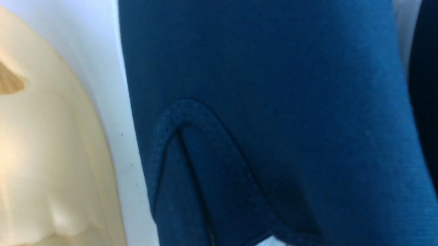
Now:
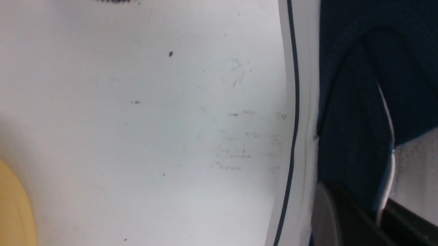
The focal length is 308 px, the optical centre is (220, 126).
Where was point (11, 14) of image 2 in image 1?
out of view
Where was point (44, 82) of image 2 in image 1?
out of view
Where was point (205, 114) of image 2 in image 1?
out of view
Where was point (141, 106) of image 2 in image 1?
out of view
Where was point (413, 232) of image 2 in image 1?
on the gripper
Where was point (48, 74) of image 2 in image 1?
out of view
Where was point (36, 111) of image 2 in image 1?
out of view
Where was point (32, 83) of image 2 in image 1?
out of view
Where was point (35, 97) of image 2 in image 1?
out of view
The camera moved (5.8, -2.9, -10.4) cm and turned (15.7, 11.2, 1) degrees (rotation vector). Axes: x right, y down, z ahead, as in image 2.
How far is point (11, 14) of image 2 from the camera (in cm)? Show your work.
Same point in image 1: out of view, so can't triangulate
Estimated depth: about 23.2 cm
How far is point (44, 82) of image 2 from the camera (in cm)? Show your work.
Same point in image 1: out of view, so can't triangulate
Estimated depth: about 23.1 cm
